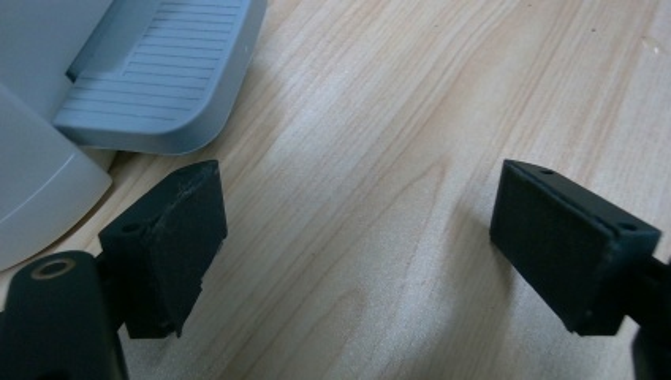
Q1. the depth at the point at 342,111? Roughly is fine. Spell it out.
A1. one hundred twenty-one millimetres

Q2. How far is the point at 390,173 from me, looking through this camera? Roughly is fine. Spell it out.
A2. one hundred twelve millimetres

Q3. How much distance separates the camera from the point at 600,64? Roughly is fine. Spell it out.
A3. one hundred thirty-one millimetres

Q4. Find the depth of the point at 564,100. Roughly is fine. Spell it out.
A4. one hundred twenty-four millimetres

Q5. Which would the camera see as farther away: the point at 22,152 or the point at 557,117?
A5. the point at 557,117

